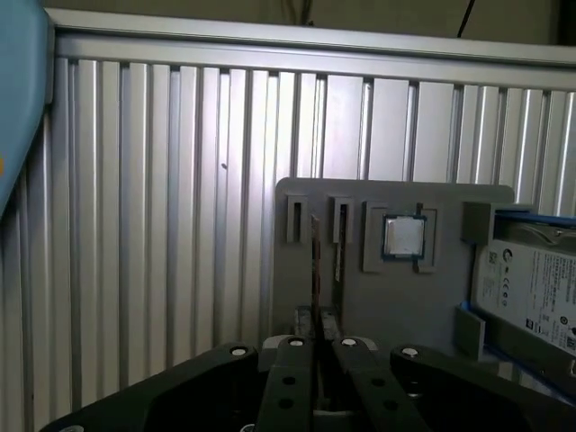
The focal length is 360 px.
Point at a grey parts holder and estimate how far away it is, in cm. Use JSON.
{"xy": [399, 301], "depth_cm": 30.5}
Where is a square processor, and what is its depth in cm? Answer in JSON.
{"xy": [402, 243], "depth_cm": 28.9}
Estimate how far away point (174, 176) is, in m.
0.29
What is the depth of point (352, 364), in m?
0.10
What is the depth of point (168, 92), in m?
0.29
